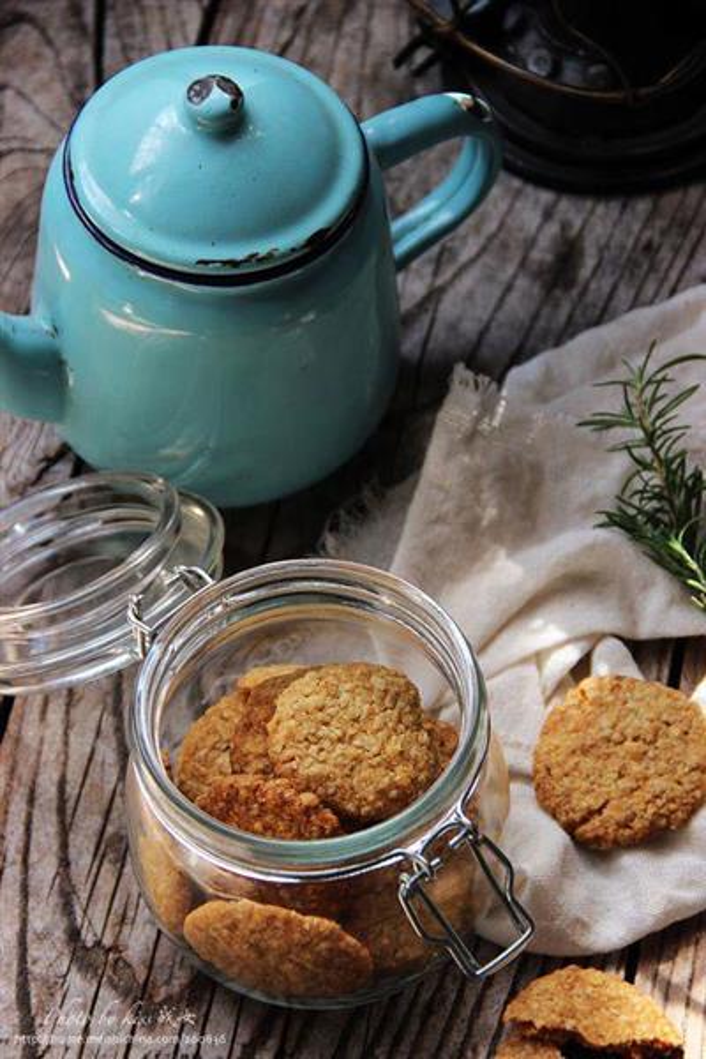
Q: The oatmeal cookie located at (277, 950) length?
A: Roughly 5.3 centimetres.
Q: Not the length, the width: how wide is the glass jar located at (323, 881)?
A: Roughly 10.6 centimetres.
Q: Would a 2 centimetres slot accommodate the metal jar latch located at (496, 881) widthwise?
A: Nope.
